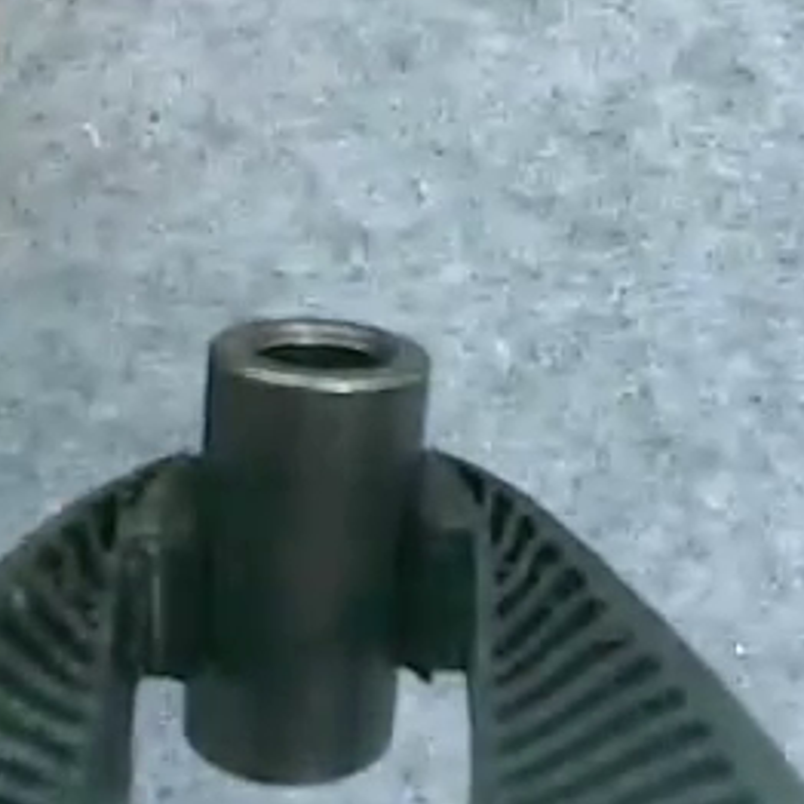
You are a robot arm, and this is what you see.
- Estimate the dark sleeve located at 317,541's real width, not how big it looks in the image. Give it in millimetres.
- Around 17 millimeters
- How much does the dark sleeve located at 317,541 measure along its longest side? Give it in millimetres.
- Around 40 millimeters
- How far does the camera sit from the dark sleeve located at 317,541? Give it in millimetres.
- Around 114 millimeters
